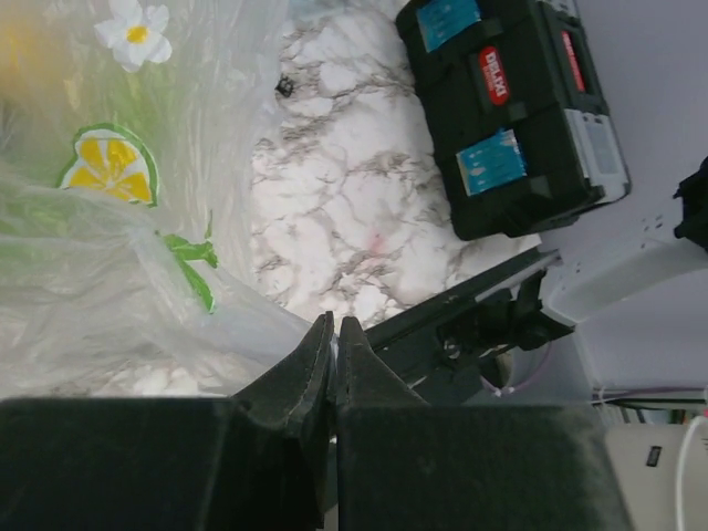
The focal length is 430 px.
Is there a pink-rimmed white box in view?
no
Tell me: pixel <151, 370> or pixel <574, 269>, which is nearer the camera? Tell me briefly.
The nearer one is pixel <151, 370>.
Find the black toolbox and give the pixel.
<509, 111>
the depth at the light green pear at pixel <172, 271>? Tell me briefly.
I don't see any light green pear in this image.
